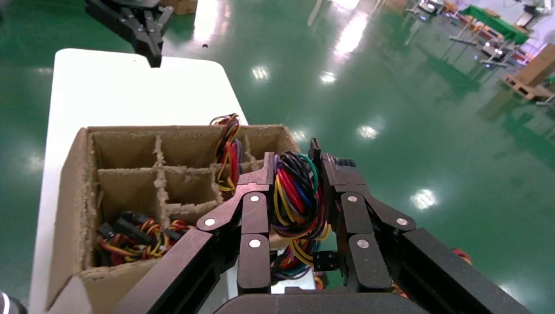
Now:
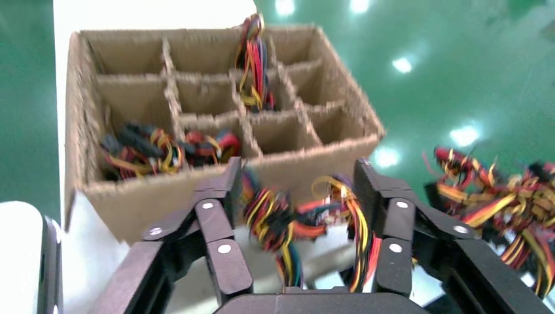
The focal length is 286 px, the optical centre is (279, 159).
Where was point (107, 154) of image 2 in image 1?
[102, 241]
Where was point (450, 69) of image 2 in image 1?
[405, 142]
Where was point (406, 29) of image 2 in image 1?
[366, 106]
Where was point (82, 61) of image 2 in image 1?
[87, 155]
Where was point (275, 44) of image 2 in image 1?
[249, 140]
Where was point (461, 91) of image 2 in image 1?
[415, 162]
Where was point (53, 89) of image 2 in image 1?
[26, 146]
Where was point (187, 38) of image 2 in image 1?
[176, 134]
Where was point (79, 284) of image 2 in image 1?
out of view
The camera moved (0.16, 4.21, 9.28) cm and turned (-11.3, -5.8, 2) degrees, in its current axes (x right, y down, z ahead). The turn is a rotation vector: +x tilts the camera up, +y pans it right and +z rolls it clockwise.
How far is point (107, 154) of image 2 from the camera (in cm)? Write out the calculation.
Same point in image 1: (102, 241)
Lens distortion: small
With the camera's turn undone = (102, 241) rotated by (11.3, 5.8, -2) degrees = (147, 185)
Parallax in x = 147 - 107 = 40 px
Pixels from centre = 147 - 279 = -132 px
Depth = (focal length × move right - pixels from centre × move ahead) / parallax = (286 × 0.16 - (-132) × 9.28) / 40 = (45.76 - (-1224.96)) / 40 = 1270.72 / 40 = 31.8 cm
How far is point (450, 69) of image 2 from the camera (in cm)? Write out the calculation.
Same point in image 1: (405, 142)
Lens distortion: small
With the camera's turn undone = (405, 142) rotated by (11.3, 5.8, -2) degrees = (445, 76)
Parallax in y = 76 - 69 = 7 px, too small to triangulate
Depth ≈ 249.5 cm
